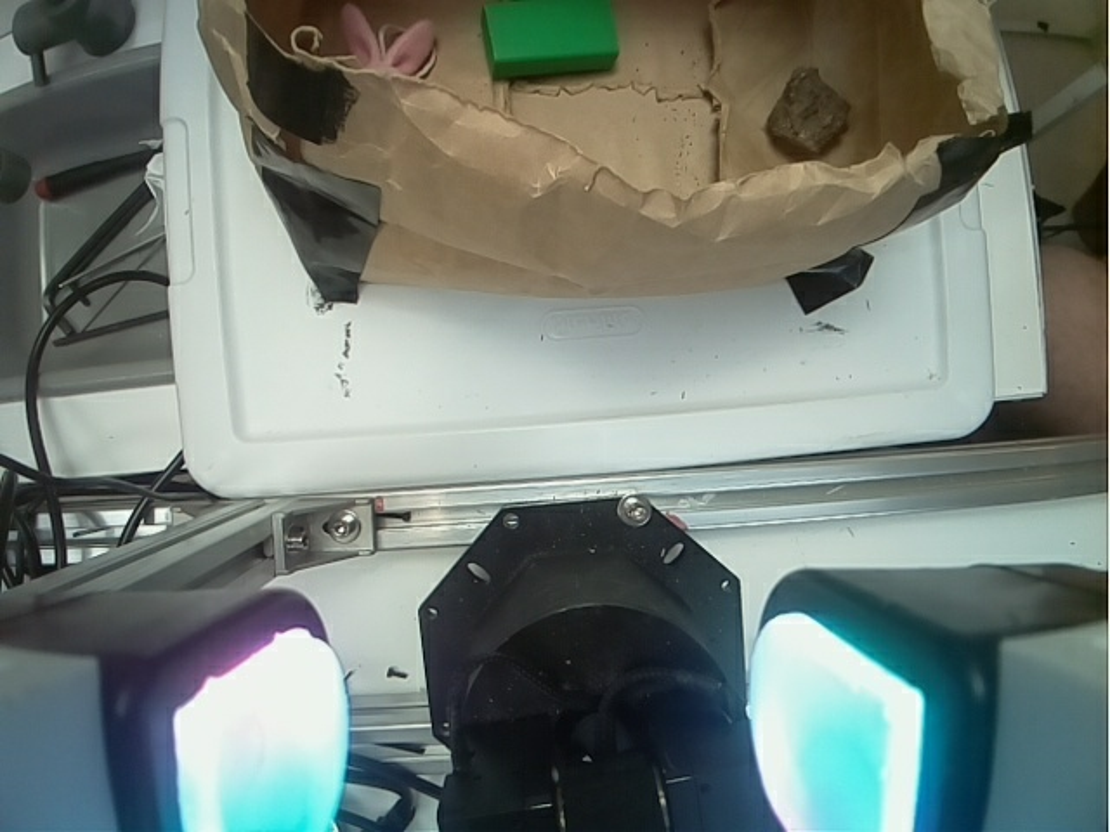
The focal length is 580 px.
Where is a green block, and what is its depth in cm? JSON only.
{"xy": [533, 35], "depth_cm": 25.8}
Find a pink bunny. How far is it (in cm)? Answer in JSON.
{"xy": [403, 51], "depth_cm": 26.3}
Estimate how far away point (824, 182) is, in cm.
16.4
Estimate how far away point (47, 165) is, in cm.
27.2
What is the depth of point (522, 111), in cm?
27.2
